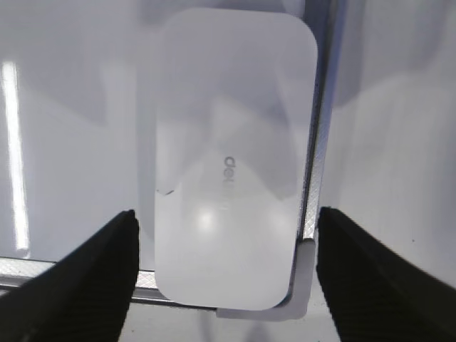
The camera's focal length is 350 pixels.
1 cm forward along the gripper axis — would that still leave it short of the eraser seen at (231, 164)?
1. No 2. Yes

2

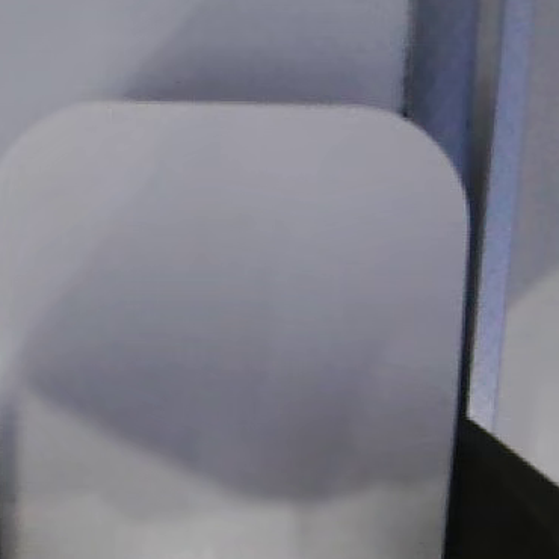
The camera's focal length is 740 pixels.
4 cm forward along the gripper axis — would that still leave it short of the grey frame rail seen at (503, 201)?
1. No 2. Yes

1

